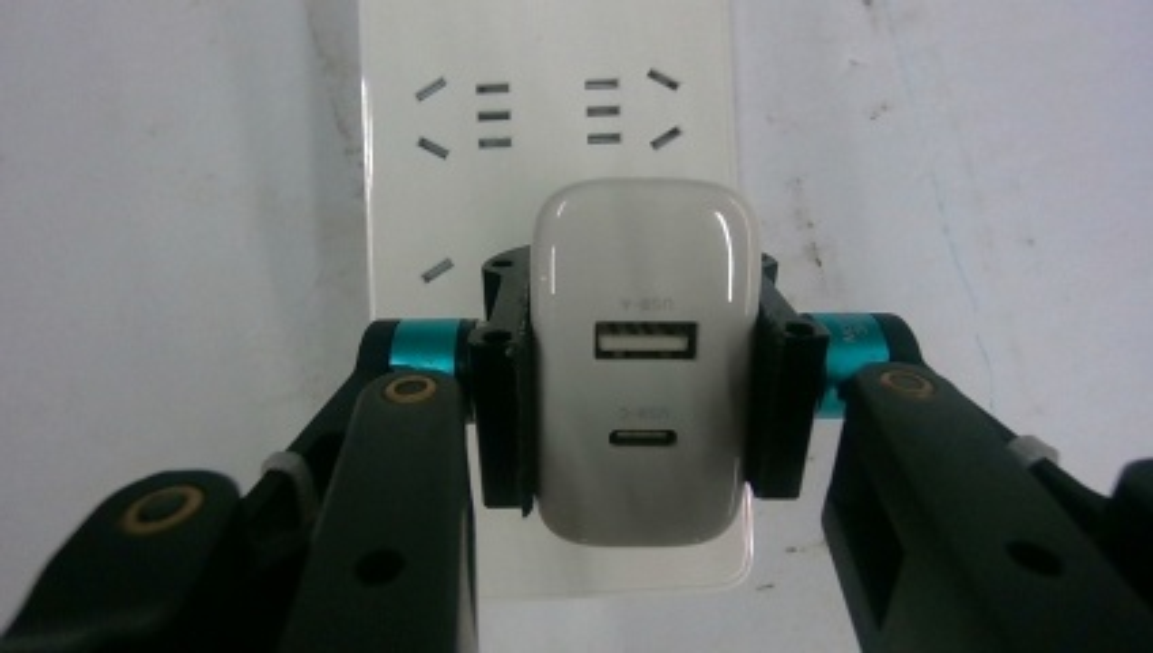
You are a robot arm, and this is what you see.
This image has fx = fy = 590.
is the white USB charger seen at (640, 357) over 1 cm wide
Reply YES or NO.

YES.

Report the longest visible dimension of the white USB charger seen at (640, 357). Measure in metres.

Around 0.06 m.

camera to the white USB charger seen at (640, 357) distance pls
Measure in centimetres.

Around 9 cm.

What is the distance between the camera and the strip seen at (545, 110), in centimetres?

Around 13 cm.

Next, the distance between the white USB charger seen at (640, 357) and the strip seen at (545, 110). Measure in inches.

Around 3 in.

